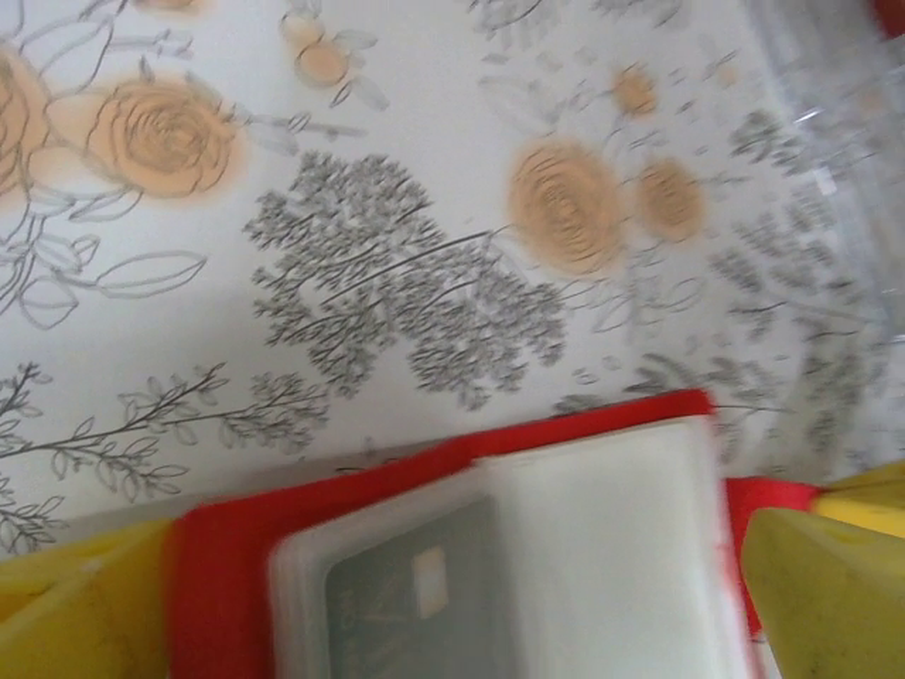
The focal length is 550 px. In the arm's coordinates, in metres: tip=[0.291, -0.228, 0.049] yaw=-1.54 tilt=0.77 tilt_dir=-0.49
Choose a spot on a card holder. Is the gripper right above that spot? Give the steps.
Card holder: pixel (467, 566)
Spot straight below the gripper: (415, 524)
Error right in the image ~ 0.014 m
Error up in the image ~ -0.010 m
Image right, in the arm's axes = (cos(yaw), sin(yaw)) = (cos(-1.54), sin(-1.54)) = (0.031, -1.000)
Image up, in the arm's axes = (-sin(yaw), cos(yaw)) = (1.000, 0.031)
Move = error right * image right + error up * image up = 0.014 * (0.031, -1.000) + (-0.010) * (1.000, 0.031) = (-0.010, -0.014) m
Target = tip + move = (0.291, -0.228) + (-0.010, -0.014) = (0.281, -0.242) m
Distance to move = sqrt((-0.010)**2 + (-0.014)**2) = 0.017 m
Lined up (within 0.02 m)? 0.017 < 0.02, so yes
